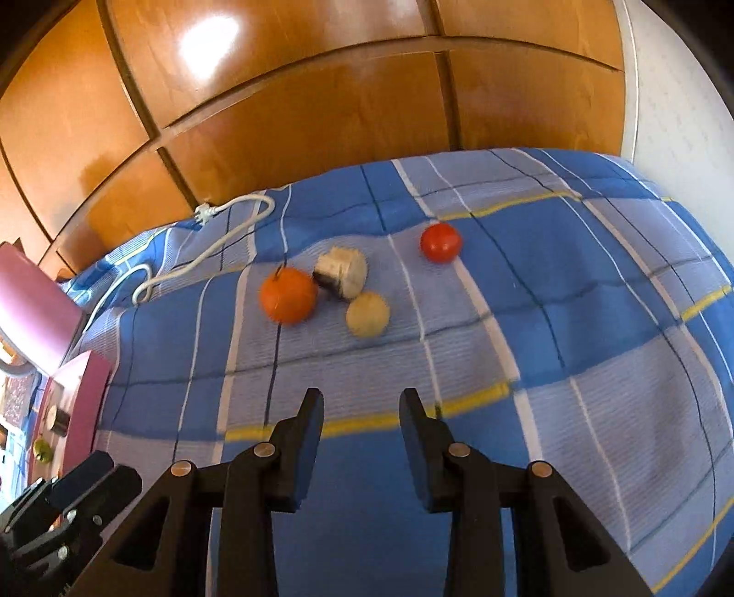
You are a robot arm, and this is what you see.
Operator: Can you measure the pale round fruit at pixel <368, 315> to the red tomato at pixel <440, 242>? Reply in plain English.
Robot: They're about 73 mm apart.
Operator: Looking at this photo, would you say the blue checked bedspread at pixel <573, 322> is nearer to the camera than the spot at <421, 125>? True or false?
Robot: True.
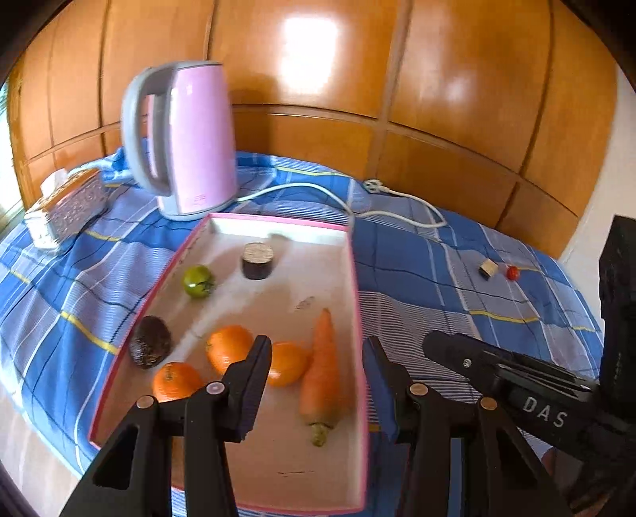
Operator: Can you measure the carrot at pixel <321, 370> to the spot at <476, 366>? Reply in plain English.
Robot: They're about 104 mm apart.
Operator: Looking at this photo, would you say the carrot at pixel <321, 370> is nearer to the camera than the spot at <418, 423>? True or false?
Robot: False.
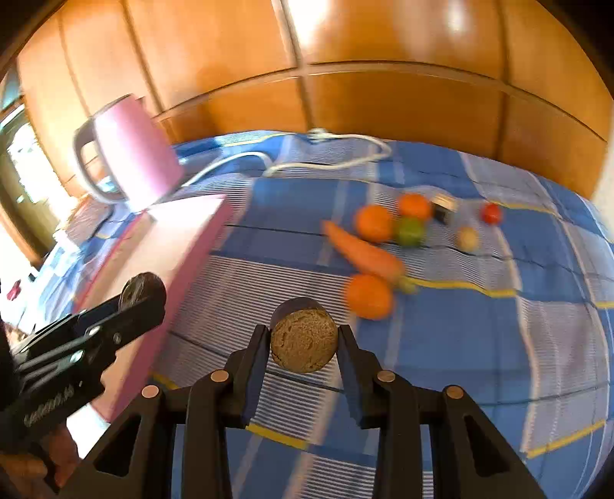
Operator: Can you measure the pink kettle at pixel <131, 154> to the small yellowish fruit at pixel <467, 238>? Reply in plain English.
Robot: They're about 514 mm apart.
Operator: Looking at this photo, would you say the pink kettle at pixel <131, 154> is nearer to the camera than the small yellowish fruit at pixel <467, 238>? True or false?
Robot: False.
